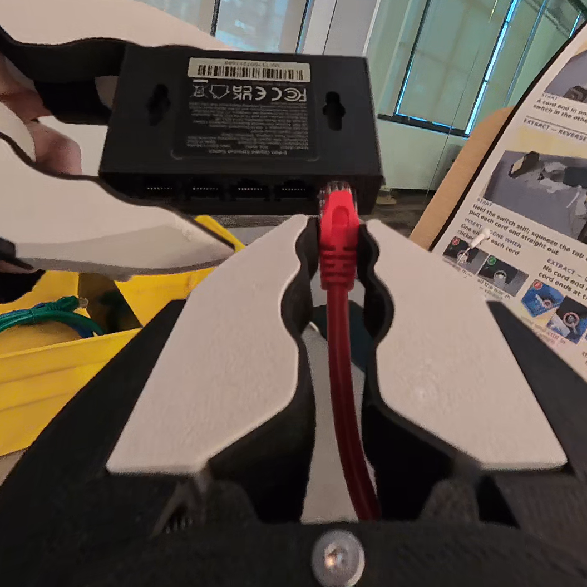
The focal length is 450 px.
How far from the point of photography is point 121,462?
0.232 feet

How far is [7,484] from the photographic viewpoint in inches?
2.75

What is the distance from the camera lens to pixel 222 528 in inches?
2.27

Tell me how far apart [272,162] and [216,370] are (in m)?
0.07

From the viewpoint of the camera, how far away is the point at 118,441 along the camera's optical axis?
0.241 feet

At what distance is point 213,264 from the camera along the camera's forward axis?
0.14 meters

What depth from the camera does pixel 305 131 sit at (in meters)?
0.14

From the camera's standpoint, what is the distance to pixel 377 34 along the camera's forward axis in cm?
328.1

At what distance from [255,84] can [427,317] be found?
100mm

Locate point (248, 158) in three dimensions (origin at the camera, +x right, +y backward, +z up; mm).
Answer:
(-13, -134, 42)

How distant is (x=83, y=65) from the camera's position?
157mm

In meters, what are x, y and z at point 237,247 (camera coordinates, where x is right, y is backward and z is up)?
(-0.058, -0.507, 0.056)

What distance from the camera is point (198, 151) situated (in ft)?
0.44

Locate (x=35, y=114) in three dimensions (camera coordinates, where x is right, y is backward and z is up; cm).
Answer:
(-10.1, -18.5, 7.3)
